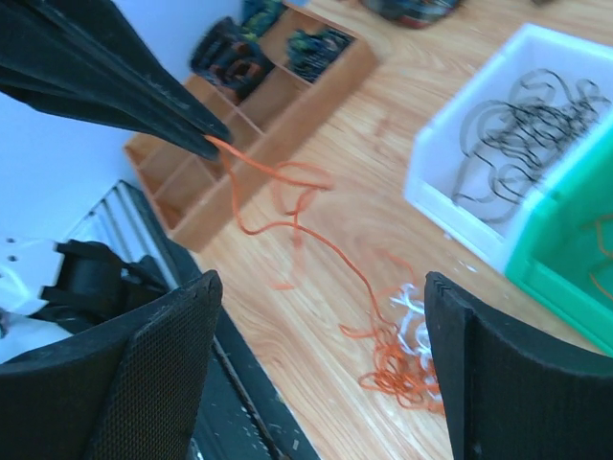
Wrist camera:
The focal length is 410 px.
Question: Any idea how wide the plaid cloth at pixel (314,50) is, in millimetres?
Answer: 72 millimetres

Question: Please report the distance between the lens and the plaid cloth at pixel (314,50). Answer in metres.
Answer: 0.515 metres

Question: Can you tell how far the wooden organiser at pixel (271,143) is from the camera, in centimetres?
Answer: 51.1 centimetres

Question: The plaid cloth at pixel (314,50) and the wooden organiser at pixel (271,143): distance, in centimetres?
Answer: 12.9 centimetres

